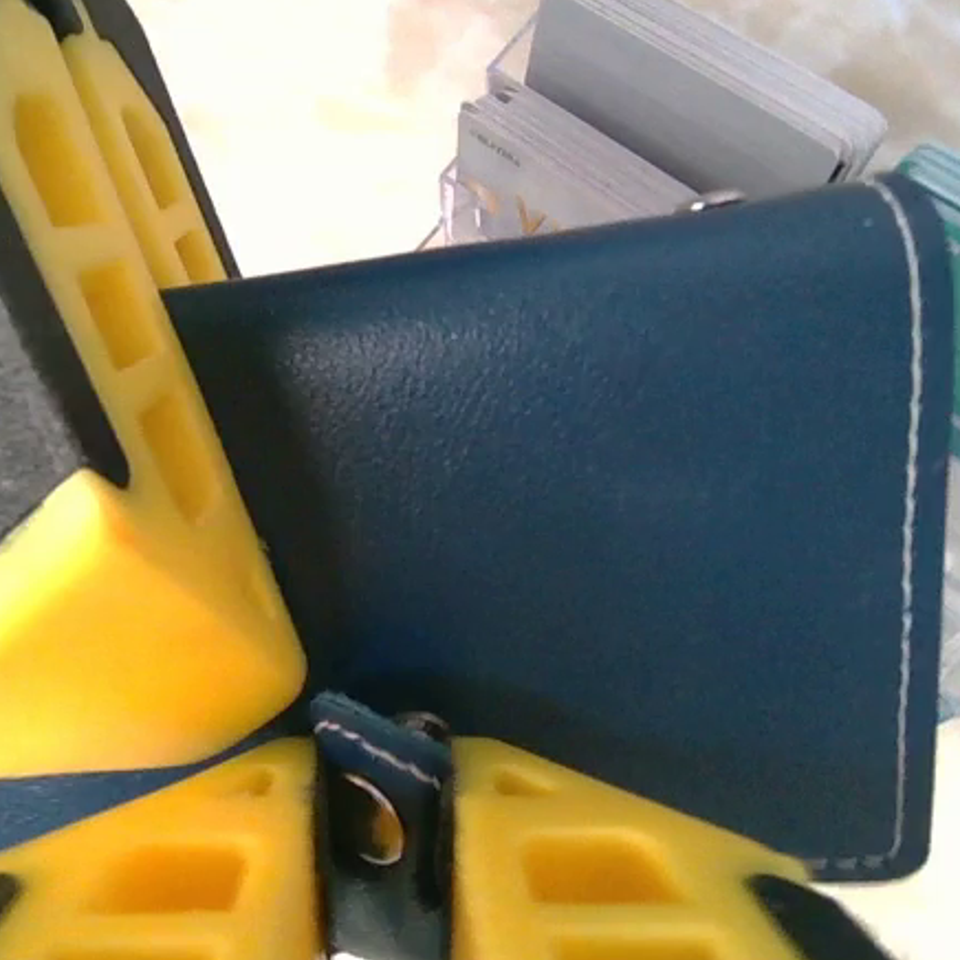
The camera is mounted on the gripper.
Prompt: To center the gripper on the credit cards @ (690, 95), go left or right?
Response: Right.

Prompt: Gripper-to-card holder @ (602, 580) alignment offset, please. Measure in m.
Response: 0.019 m to the right and 0.028 m up.

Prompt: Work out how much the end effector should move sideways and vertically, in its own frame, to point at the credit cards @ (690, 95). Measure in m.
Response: 0.074 m to the right and 0.061 m up.

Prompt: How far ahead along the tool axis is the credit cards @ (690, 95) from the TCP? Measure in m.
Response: 0.155 m.

